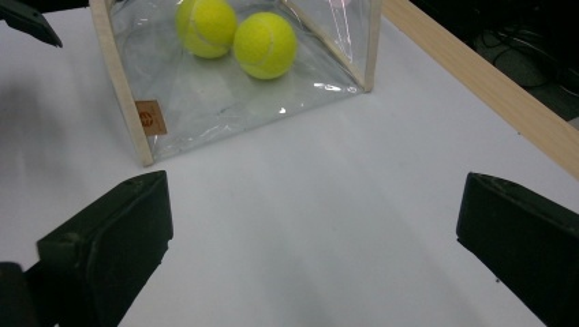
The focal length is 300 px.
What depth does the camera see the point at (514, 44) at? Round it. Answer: Maybe 152 centimetres.
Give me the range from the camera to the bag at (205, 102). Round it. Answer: 31 centimetres, roughly.
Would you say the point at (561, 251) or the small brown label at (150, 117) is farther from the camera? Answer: It's the small brown label at (150, 117).
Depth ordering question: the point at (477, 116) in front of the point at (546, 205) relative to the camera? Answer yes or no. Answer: no
